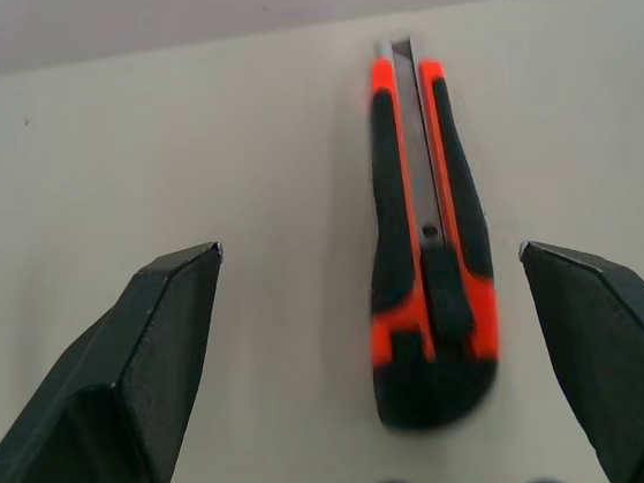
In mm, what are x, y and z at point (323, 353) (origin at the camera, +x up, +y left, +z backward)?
(-34, 0, -139)

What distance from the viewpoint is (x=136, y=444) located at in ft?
0.210

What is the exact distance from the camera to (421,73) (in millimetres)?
181

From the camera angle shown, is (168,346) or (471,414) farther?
(471,414)

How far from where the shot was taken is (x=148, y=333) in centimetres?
6.6

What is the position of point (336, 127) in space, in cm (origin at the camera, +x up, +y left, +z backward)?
(4.5, -0.6, -17.8)

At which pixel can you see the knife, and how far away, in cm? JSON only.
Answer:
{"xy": [430, 281], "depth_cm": 13.5}

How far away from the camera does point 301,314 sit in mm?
143

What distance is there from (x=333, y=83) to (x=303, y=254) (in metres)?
0.080

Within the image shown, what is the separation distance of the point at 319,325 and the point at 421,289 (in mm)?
33

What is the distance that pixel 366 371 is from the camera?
0.450 feet

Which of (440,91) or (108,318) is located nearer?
(108,318)

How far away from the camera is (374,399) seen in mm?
133

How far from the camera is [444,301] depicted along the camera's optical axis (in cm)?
13.2

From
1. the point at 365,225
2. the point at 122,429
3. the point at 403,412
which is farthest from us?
the point at 365,225

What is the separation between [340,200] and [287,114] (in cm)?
4.5

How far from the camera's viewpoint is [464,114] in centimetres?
18.2

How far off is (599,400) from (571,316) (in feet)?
0.050
